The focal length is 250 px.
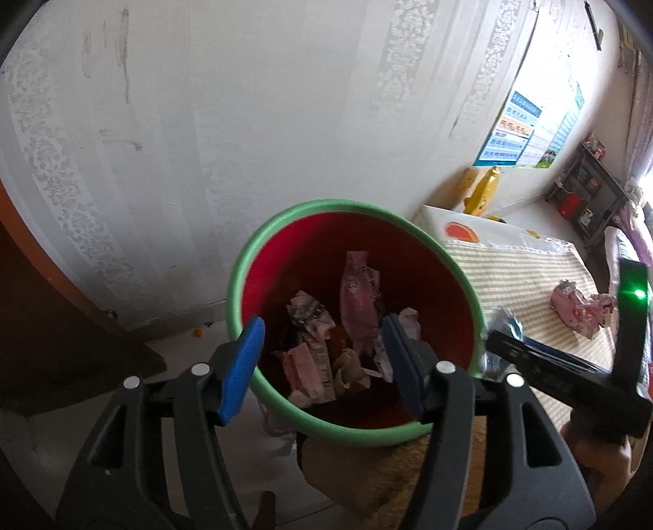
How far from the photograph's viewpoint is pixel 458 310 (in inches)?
9.50

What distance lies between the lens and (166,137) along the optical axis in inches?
9.48

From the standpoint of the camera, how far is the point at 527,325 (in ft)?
0.822

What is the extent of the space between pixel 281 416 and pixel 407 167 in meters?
0.519

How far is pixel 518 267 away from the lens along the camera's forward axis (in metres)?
0.316

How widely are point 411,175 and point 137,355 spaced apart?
0.752 m

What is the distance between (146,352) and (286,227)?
511mm

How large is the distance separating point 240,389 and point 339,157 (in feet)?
1.308

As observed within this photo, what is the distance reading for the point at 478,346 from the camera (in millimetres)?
190

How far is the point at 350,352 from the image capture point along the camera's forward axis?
1.011 ft

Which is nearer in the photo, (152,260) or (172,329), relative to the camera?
(152,260)

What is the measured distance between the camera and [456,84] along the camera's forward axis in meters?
0.355

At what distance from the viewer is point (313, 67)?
255 millimetres

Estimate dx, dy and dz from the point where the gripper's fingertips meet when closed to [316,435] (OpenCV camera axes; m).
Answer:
(-0.005, 0.085, 0.006)

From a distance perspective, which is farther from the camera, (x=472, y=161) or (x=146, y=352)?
(x=472, y=161)

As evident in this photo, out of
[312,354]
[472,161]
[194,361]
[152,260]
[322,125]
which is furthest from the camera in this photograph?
[472,161]

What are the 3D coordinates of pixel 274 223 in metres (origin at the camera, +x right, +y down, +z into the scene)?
(-0.048, -0.033, 0.239)

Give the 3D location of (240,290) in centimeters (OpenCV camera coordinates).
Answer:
(-7.0, 2.8, 19.8)

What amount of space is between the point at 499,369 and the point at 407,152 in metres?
0.437

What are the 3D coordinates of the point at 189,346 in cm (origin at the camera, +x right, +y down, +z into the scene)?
(-35.7, 23.8, 56.5)

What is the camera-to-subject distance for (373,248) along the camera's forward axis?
0.316 metres

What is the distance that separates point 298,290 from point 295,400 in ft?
0.504

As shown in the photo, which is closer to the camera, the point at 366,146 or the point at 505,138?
the point at 366,146

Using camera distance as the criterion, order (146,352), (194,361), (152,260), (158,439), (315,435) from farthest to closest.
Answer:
(194,361), (146,352), (152,260), (315,435), (158,439)

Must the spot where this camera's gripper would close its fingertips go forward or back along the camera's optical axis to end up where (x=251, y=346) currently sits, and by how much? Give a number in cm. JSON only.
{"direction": "back", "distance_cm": 3.1}

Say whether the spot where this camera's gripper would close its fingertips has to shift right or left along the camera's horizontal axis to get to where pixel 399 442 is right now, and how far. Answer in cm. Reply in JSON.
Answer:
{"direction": "right", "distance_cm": 5.1}

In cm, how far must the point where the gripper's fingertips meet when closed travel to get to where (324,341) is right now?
19.4
